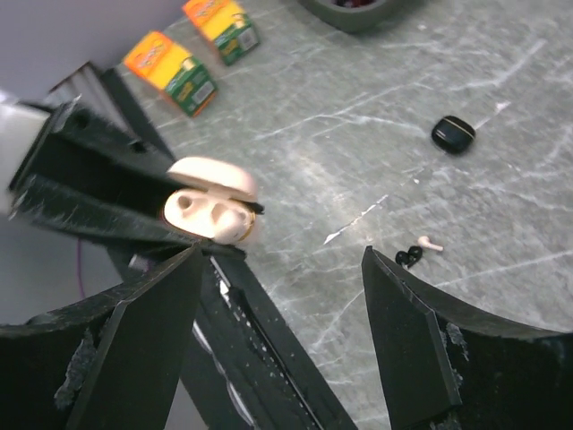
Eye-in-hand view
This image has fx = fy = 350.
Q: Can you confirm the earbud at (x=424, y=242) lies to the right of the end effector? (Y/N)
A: Y
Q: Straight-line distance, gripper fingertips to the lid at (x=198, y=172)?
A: The gap is 72 mm.
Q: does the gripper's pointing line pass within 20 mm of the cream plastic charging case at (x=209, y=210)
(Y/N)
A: N
